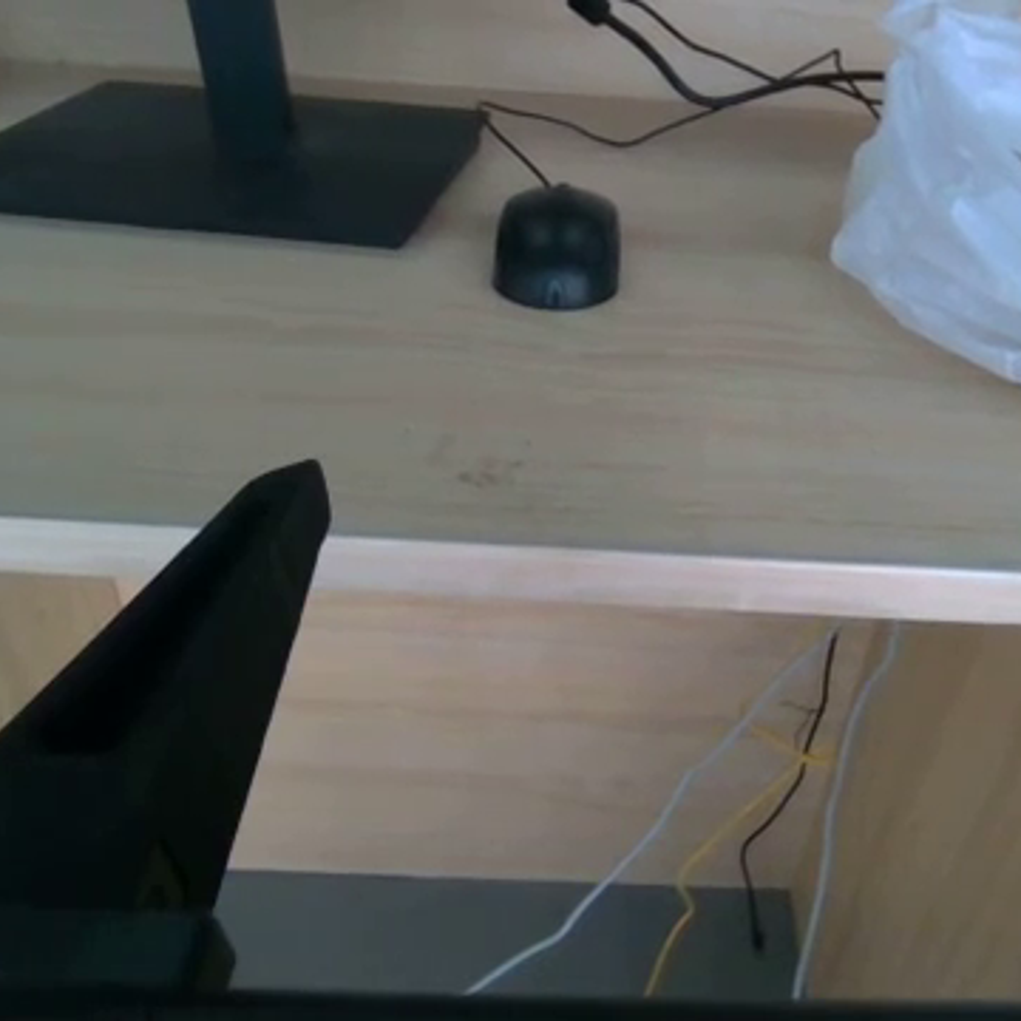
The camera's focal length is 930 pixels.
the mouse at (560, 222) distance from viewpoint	34.5 centimetres.
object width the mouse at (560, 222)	4.6 centimetres.
